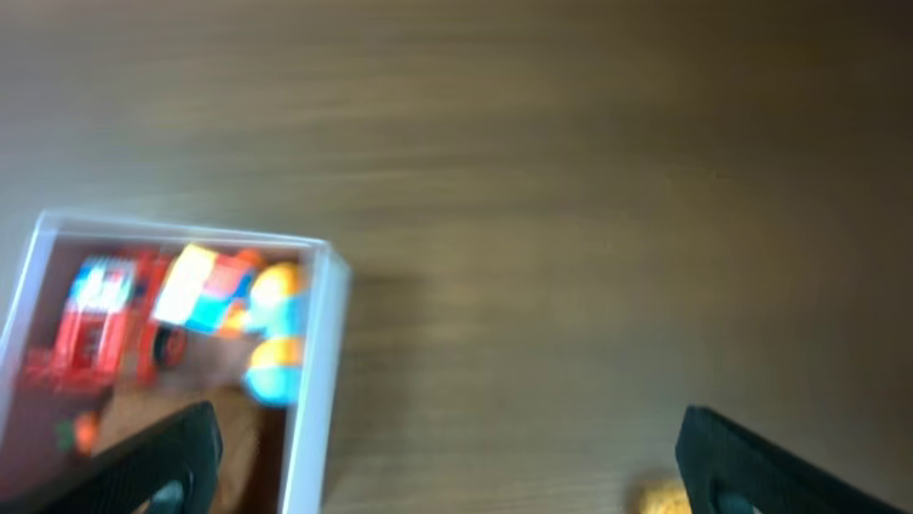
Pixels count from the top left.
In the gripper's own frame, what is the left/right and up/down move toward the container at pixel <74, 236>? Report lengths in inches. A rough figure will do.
11 inches to the left, 2 inches down
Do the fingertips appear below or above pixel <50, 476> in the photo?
above
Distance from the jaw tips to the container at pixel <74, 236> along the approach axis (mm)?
~236 millimetres
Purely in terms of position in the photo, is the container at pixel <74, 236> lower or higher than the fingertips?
higher
